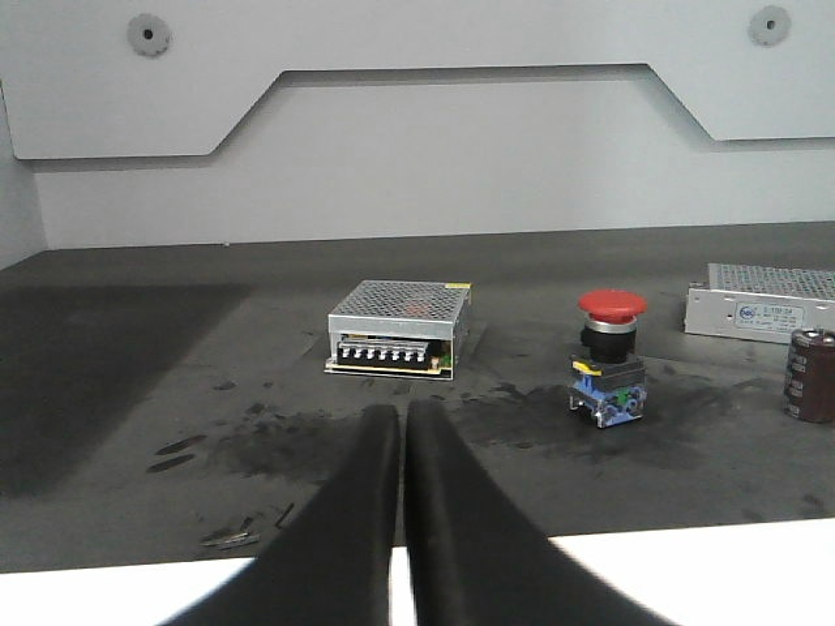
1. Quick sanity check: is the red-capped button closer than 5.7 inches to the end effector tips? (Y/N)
N.
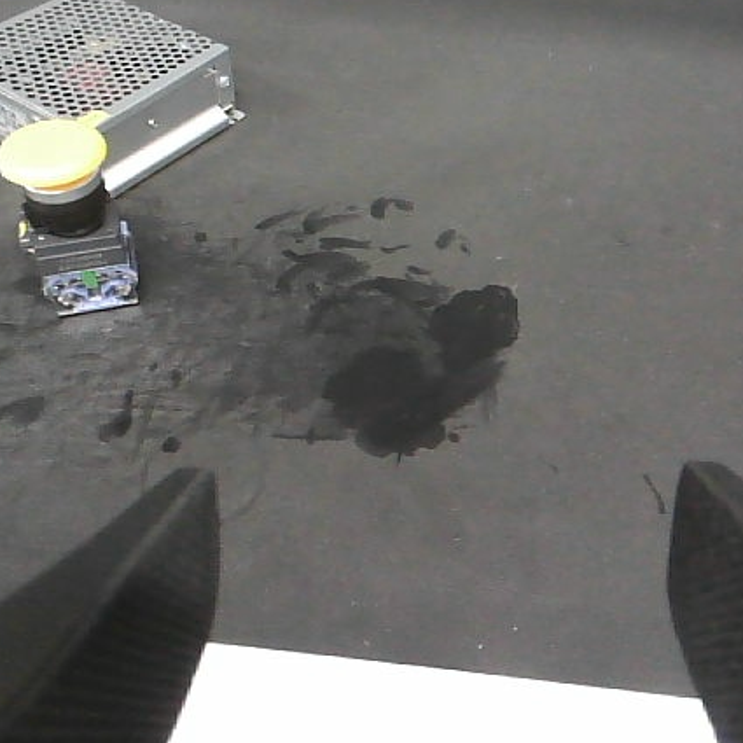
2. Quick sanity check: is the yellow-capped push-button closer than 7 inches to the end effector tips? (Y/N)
N.
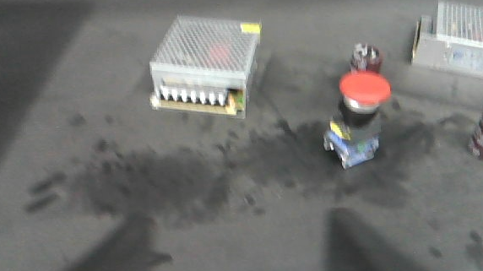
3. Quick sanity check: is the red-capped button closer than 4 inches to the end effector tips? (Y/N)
N.
